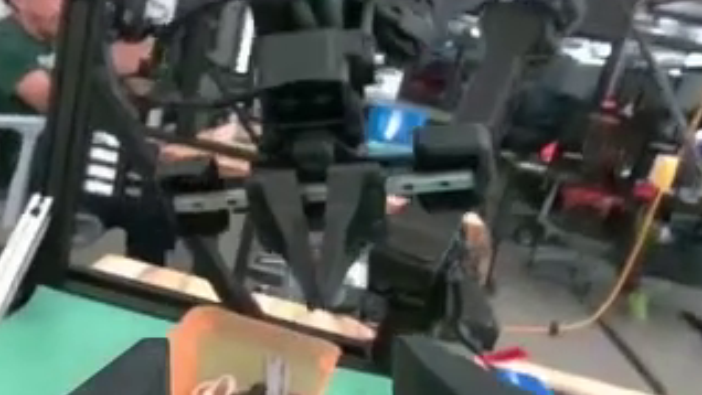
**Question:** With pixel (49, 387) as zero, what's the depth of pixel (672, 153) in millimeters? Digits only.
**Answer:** 3287

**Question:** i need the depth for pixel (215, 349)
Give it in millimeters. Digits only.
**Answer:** 587

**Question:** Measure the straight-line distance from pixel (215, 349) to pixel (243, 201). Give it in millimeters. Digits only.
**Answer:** 217

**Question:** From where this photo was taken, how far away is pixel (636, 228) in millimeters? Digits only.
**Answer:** 3840

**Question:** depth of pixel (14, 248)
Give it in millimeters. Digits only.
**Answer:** 632

